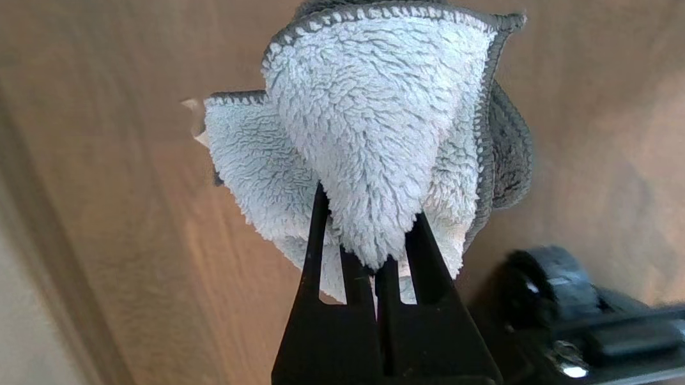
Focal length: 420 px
depth reading for the spot at pixel (x=44, y=377): 45.8 centimetres
depth reading for the spot at pixel (x=65, y=124): 43.0 centimetres
depth reading for the spot at pixel (x=138, y=147): 45.7 centimetres
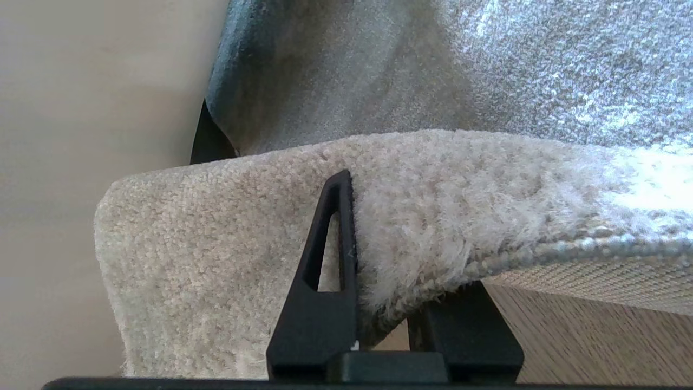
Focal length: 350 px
depth reading for the spot at pixel (x=252, y=136): 53.3 centimetres
depth reading for the spot at pixel (x=566, y=24): 25.3 centimetres
depth reading for the spot at pixel (x=483, y=121): 30.1 centimetres
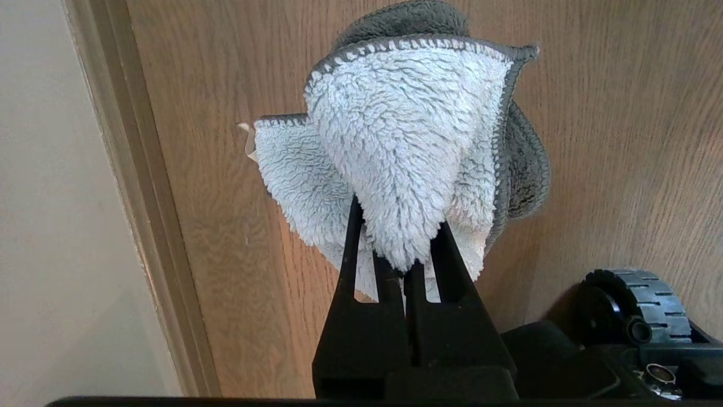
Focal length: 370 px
depth reading for the spot at pixel (x=622, y=196): 48.2 centimetres
depth reading for the spot at pixel (x=590, y=63): 41.5 centimetres
depth reading for the spot at pixel (x=164, y=366): 52.6 centimetres
